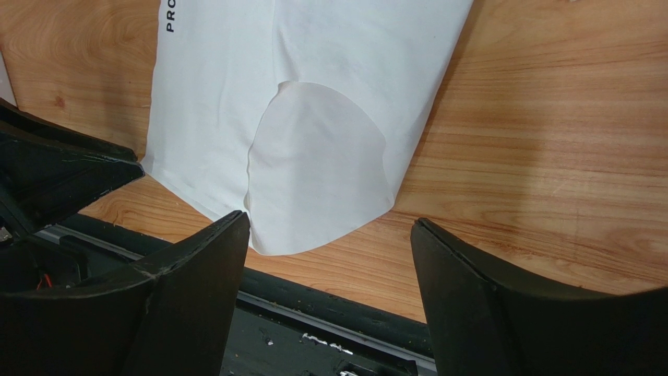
Checking: how far is point (288, 241) from point (147, 307)?
1) 17.1 cm 2) 10.6 cm
1
what depth is point (337, 281) at
1) 11.0 cm 2) 23.0 cm
2
Would you say point (30, 212) sits under 10 cm away from the camera?
1) No 2) Yes
1
Guess how far point (288, 241) is from the lens.
1) 5.6 cm 2) 2.7 cm 3) 11.6 cm 4) 24.1 cm
4
How do point (104, 245) and point (147, 307) compare, which is closer to the camera?
1) point (147, 307) 2) point (104, 245)
1
How far are point (104, 245) and point (30, 212) from each other?
1) 15.4 cm 2) 9.8 cm
1
Which of point (544, 297) and point (634, 273) is the camera farther from?
1) point (634, 273) 2) point (544, 297)
1
What is the distance between point (544, 297) and point (337, 281), measured point to point?
1) 18.1 cm 2) 9.2 cm
1
